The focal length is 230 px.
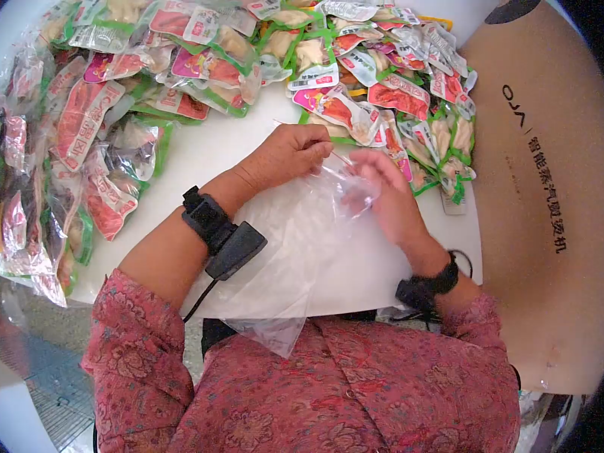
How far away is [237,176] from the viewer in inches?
9.38

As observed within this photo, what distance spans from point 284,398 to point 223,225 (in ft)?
0.657

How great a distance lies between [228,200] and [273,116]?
17.1cm

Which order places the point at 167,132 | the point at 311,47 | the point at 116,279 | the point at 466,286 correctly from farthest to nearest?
the point at 311,47 → the point at 466,286 → the point at 167,132 → the point at 116,279

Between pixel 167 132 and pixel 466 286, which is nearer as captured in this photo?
pixel 167 132

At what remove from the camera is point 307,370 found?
24.6 cm

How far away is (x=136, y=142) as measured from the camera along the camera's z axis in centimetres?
22.4

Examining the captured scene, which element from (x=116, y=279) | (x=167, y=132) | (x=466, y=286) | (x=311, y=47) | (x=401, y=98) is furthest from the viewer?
(x=401, y=98)

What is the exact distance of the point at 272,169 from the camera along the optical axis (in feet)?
0.797

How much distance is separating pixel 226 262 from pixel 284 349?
0.114 m

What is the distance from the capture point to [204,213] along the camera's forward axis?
0.726 feet

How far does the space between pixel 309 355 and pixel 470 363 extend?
0.213 m

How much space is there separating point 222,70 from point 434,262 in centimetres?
38.3

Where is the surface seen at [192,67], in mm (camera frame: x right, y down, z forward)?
(-135, -205, 222)

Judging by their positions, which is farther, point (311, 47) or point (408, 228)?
point (311, 47)

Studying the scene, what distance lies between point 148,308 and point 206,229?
0.102 m

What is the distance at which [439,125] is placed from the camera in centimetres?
34.2

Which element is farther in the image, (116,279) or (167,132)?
(167,132)

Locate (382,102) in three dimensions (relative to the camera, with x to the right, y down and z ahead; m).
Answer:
(0.140, -0.208, 0.334)

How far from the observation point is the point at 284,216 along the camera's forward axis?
28.4cm

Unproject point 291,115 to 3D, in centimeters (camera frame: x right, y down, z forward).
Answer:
(-1.4, -17.1, 33.0)

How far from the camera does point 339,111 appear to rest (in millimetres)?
319

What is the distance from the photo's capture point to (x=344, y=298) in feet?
0.975
